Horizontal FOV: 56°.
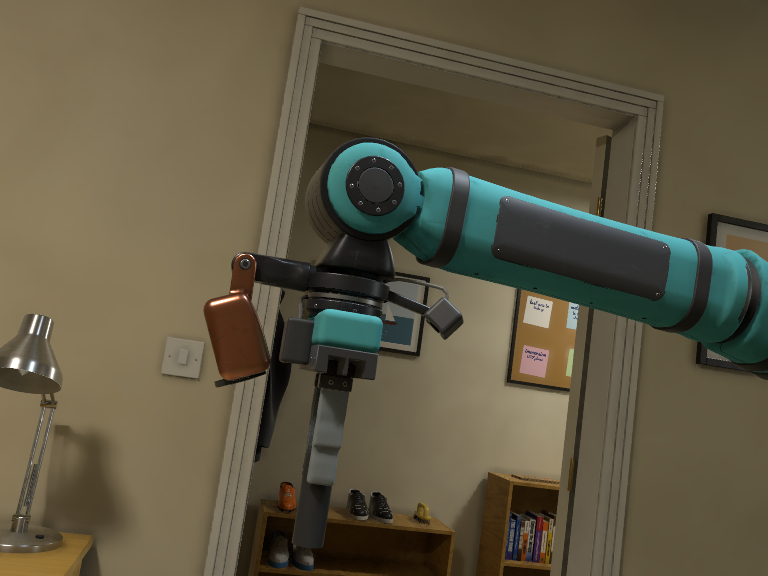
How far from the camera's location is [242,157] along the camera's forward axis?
1.760 meters

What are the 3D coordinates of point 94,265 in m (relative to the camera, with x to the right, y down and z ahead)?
(-0.662, -0.051, 1.662)

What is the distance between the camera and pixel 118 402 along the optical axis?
5.391 ft

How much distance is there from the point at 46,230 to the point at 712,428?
69.22 inches

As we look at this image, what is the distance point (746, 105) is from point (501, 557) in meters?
2.323

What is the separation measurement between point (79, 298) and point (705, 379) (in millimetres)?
1613

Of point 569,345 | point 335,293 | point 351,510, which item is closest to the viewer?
point 335,293

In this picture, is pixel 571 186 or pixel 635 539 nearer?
pixel 635 539

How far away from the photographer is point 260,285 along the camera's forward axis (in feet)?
5.646

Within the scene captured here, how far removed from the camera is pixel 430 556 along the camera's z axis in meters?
3.647

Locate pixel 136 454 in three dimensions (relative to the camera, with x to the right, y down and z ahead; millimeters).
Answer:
(-559, 376, 1640)

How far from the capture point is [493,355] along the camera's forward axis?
3.896m

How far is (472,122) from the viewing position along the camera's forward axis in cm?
347.7

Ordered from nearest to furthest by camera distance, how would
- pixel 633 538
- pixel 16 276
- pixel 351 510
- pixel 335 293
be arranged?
1. pixel 335 293
2. pixel 16 276
3. pixel 633 538
4. pixel 351 510

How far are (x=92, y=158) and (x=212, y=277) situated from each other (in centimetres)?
38.7

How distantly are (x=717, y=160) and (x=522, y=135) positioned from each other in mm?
1570

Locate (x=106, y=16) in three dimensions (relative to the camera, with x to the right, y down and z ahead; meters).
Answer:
(-0.658, -0.644, 1.724)

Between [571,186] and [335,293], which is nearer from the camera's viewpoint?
[335,293]

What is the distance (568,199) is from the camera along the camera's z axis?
160.86 inches

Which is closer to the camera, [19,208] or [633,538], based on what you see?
[19,208]

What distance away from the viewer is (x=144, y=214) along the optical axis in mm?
1697

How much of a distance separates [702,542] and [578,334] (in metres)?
0.633

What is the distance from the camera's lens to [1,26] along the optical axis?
1670mm
